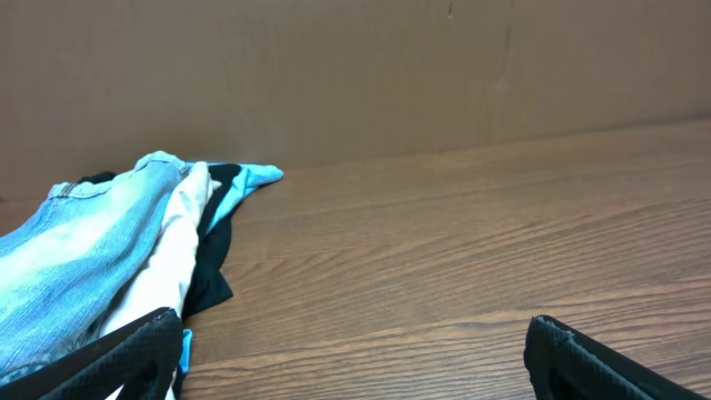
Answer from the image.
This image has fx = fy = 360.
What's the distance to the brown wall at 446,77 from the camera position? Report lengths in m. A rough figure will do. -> Approx. 0.58 m
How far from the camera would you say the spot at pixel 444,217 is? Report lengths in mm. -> Approx. 457 mm
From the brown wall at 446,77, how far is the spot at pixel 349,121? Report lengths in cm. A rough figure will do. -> Approx. 17 cm
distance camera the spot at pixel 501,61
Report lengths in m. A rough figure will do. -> Approx. 0.59 m
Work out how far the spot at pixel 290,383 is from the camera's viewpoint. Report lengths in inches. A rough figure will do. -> Approx. 11 in
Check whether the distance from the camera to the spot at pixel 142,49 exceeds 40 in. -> No
